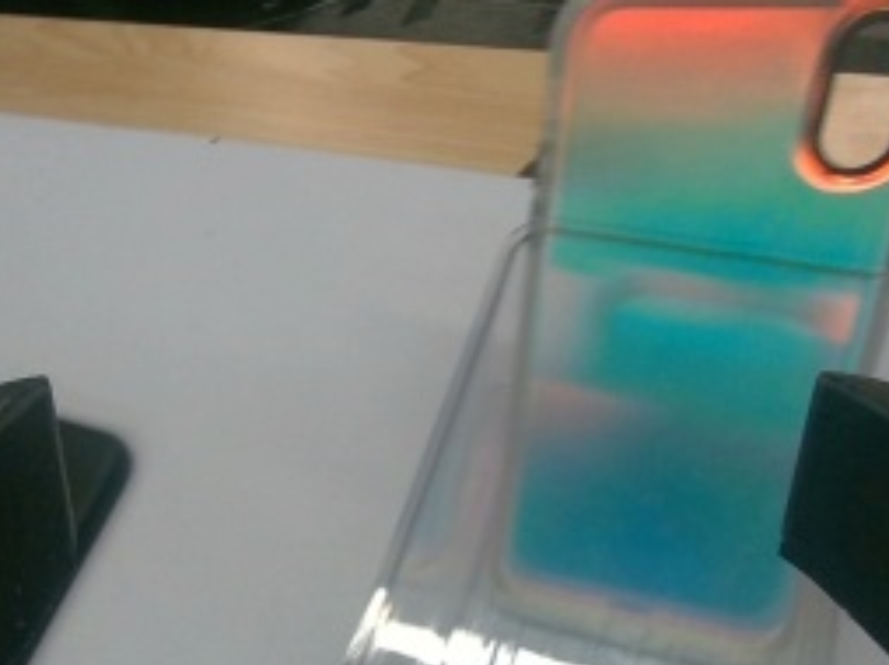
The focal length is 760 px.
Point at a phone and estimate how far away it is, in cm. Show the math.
Pixel: (726, 222)
Opposite edges: (528, 295), (872, 336)
Apparent size = √((872 − 528)² + (336 − 295)²) = 346 px
Physical size ≈ 7.1 cm
Depth = focal length × physical size ÷ apparent size = 760 × 7.1 ÷ 346 = 15.6 cm
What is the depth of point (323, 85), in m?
0.376
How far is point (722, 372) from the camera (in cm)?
16.8
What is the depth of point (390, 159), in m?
0.339
